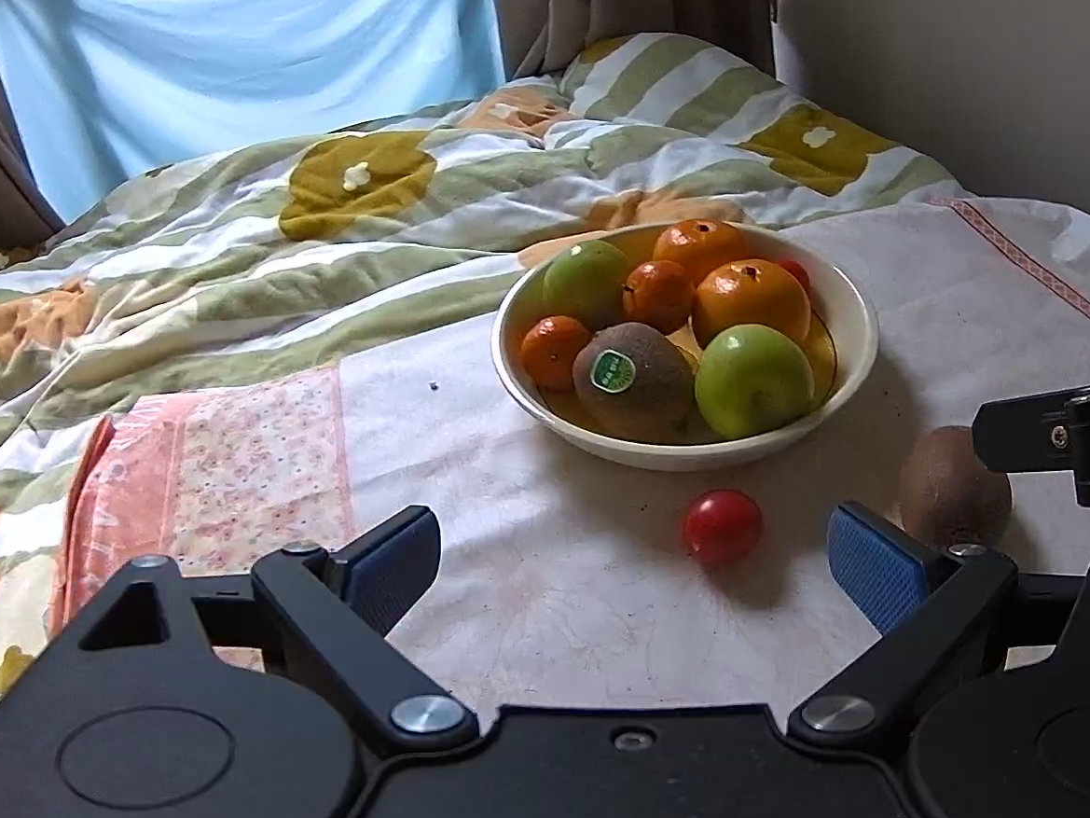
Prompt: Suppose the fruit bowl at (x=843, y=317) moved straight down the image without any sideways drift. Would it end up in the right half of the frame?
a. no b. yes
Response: b.

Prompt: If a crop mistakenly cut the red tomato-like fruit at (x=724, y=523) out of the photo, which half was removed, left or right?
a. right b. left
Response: a.

